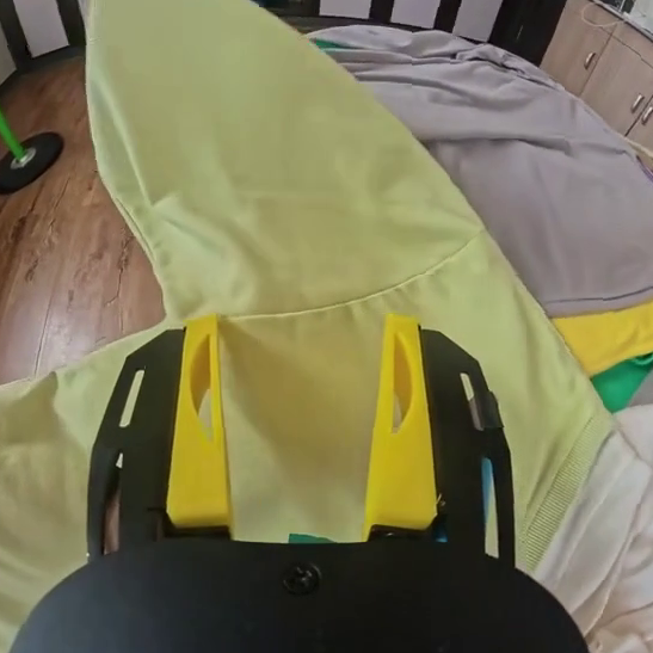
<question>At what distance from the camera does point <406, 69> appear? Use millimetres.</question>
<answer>427 mm</answer>
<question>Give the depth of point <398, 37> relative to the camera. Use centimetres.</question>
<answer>45.6 cm</answer>
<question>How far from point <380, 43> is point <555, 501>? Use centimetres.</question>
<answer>66.5 cm</answer>
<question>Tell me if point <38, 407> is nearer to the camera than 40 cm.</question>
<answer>yes</answer>
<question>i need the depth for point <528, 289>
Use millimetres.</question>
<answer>269 mm</answer>
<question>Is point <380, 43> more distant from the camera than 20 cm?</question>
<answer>yes</answer>
